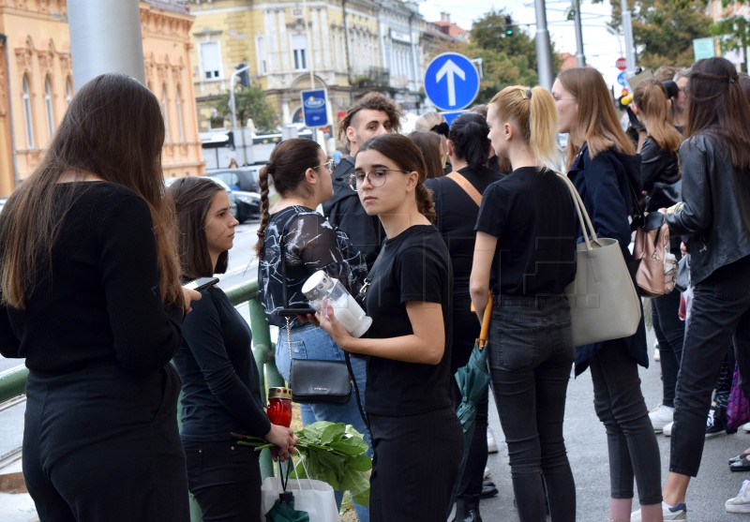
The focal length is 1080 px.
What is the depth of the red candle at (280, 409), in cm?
425.0
